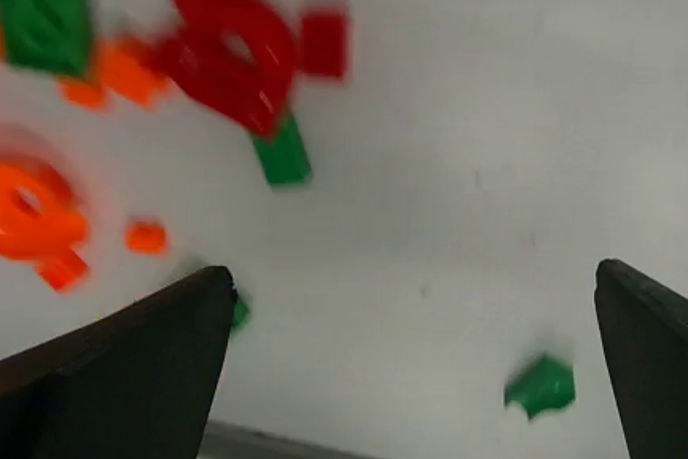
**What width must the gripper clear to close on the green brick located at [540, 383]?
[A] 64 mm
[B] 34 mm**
[B]

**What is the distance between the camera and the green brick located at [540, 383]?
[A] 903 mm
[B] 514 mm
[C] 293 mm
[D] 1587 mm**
[C]

